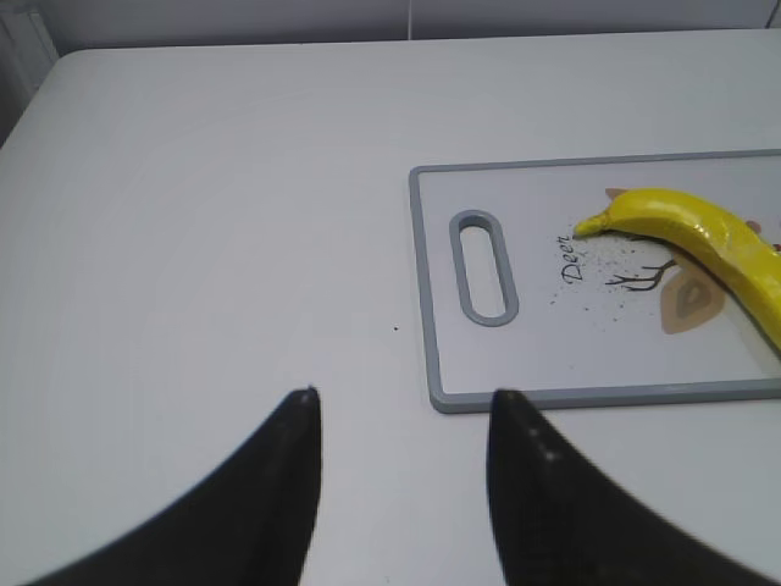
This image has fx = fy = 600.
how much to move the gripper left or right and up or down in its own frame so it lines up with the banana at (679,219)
Go 202 mm right and 42 mm down.

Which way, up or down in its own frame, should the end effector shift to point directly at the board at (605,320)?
Move the gripper down.

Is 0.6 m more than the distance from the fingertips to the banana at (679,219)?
yes

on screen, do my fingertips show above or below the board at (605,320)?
In the image, the fingertips are below the board at (605,320).

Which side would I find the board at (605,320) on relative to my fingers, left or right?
It's right for the board at (605,320).

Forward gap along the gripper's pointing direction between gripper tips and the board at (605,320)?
Still 276 mm.

